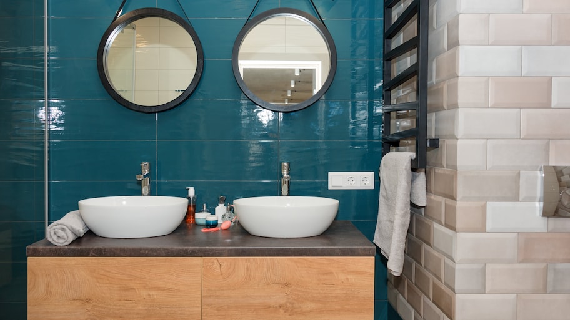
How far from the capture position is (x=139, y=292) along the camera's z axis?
4.83ft

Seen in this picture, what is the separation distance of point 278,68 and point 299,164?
0.52 meters

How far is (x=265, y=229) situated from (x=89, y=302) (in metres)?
0.72

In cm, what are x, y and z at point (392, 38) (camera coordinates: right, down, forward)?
(57, -64, 203)

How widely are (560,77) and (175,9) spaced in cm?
176

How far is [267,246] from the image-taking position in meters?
1.49

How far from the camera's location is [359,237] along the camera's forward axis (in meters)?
1.65

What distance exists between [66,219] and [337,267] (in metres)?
1.10

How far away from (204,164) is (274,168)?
1.21ft

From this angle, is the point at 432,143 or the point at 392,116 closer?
the point at 432,143

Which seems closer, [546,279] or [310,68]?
[546,279]

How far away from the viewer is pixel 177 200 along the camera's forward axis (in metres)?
1.83

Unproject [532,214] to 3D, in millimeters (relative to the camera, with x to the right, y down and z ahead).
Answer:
(849, 186, 1327)

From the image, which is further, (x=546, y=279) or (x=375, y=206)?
(x=375, y=206)

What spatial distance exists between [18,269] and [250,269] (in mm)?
1159

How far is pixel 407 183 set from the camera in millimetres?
1592

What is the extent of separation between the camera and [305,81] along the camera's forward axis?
6.70 feet

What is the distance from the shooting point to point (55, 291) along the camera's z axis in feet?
4.81

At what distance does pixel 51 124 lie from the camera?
2025mm

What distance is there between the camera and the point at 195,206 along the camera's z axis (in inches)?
76.9

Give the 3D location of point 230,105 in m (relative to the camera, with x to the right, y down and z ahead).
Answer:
(-0.29, -0.29, 2.05)
